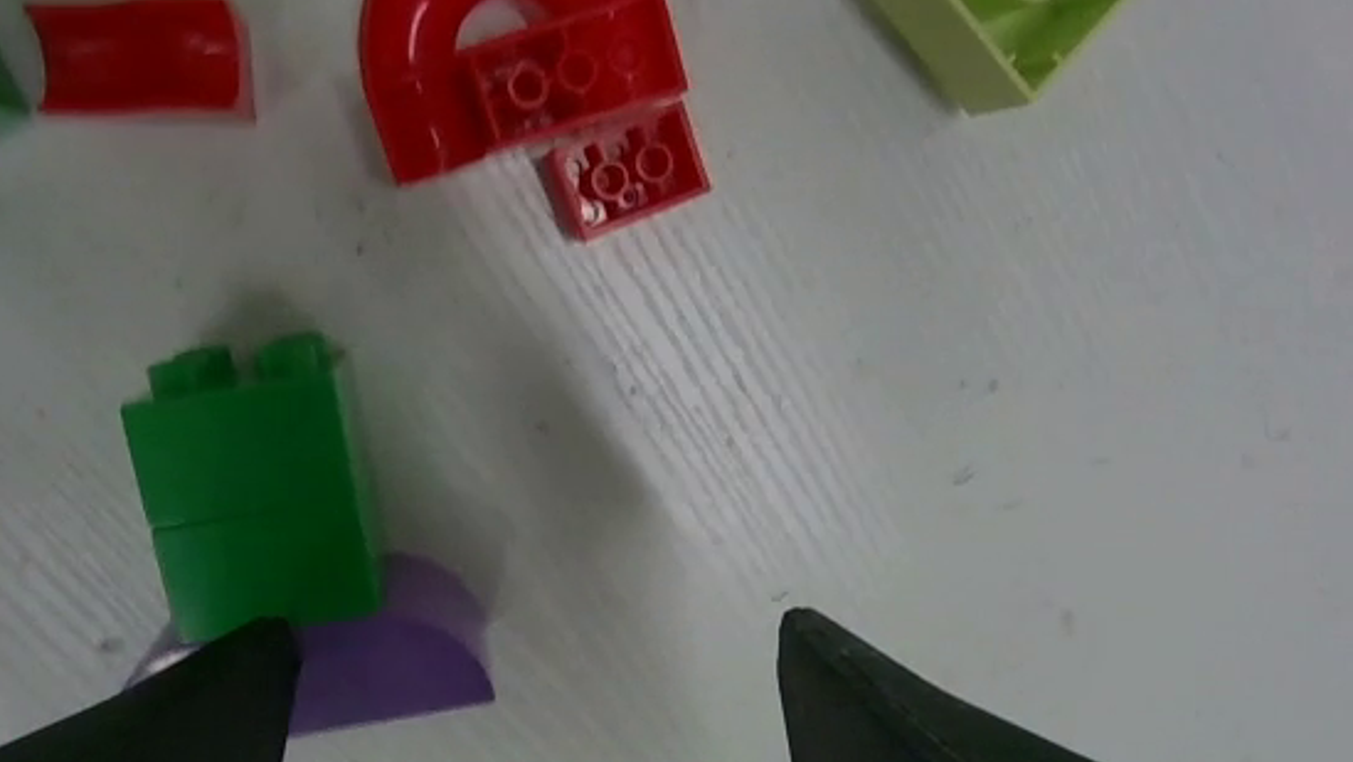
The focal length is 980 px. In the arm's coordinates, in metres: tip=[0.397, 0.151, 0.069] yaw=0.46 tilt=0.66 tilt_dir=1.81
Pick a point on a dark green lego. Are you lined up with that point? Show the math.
Dark green lego: pixel (250, 467)
Spot straight below the gripper: (507, 562)
Offset right in the picture ≈ -0.041 m
Offset up in the picture ≈ 0.026 m
Picture right, in the arm's axes = (cos(yaw), sin(yaw)) = (cos(0.46), sin(0.46)) = (0.896, 0.444)
Picture up, in the arm's axes = (-sin(yaw), cos(yaw)) = (-0.444, 0.896)
Move = offset right · picture right + offset up · picture up = -0.041 · (0.896, 0.444) + 0.026 · (-0.444, 0.896) = (-0.048, 0.005) m
Goal = tip + move = (0.397, 0.151) + (-0.048, 0.005) = (0.349, 0.156) m
Distance to move = √((-0.048)² + 0.005²) = 0.048 m
Lined up (within 0.02 m)? 0.048 ≥ 0.02, so no
